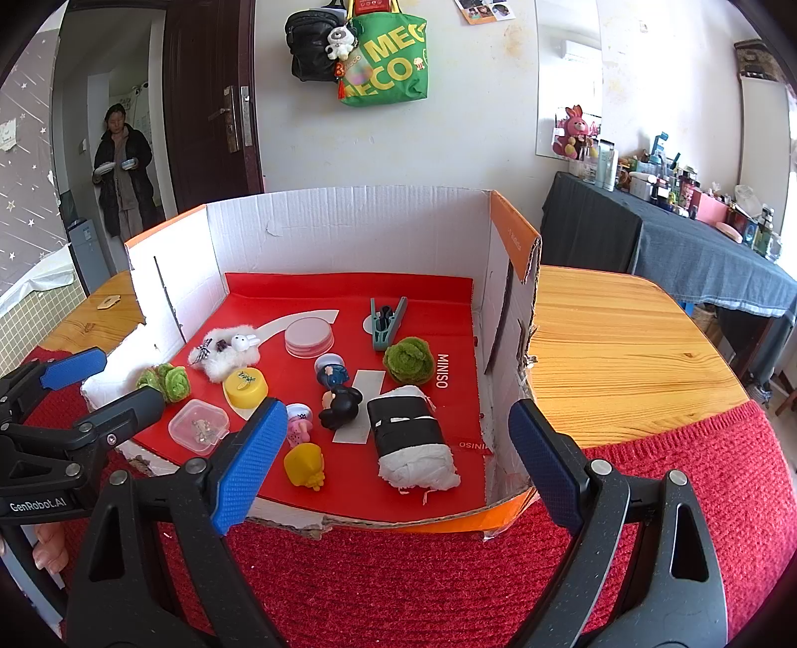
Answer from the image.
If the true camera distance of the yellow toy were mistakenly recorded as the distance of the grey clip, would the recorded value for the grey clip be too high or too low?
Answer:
too low
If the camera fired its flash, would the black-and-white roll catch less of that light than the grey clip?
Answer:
no
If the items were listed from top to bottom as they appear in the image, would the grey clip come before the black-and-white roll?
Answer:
yes
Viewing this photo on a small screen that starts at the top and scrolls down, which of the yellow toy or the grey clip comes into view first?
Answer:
the grey clip
